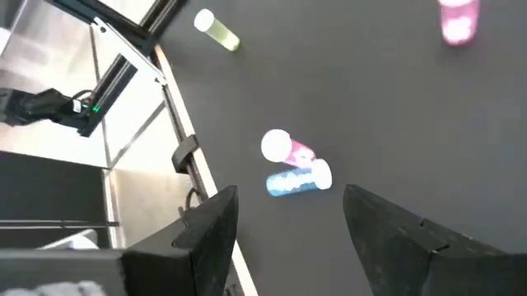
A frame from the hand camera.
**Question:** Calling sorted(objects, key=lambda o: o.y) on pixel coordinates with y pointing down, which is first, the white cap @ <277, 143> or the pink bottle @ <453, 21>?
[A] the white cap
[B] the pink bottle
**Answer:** [B] the pink bottle

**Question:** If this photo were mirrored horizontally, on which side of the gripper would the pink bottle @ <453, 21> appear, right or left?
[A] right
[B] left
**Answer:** [B] left

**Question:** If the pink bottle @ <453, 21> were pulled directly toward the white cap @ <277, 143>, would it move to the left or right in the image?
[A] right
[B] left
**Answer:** [B] left

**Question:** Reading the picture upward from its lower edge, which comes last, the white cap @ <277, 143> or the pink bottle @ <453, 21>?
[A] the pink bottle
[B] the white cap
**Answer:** [A] the pink bottle

